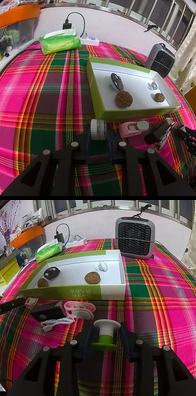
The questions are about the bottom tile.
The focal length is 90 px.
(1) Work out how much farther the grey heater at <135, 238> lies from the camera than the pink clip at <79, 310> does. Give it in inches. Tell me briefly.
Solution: 3.1 inches, approximately.
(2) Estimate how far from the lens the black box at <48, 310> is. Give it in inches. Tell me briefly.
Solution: Estimated at 5.1 inches.
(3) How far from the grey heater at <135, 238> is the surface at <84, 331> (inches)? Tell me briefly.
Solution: About 10.1 inches, straight-line.
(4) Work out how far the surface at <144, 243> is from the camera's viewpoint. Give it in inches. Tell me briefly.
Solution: Maybe 7.9 inches.
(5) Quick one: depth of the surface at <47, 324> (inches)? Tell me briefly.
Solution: Maybe 5.1 inches.
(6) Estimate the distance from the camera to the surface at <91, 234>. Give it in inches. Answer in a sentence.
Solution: It's roughly 19.2 inches from the lens.
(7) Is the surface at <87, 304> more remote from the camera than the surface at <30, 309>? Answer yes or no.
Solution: No.
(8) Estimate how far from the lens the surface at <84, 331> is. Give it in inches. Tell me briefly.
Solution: Close to 3.7 inches.
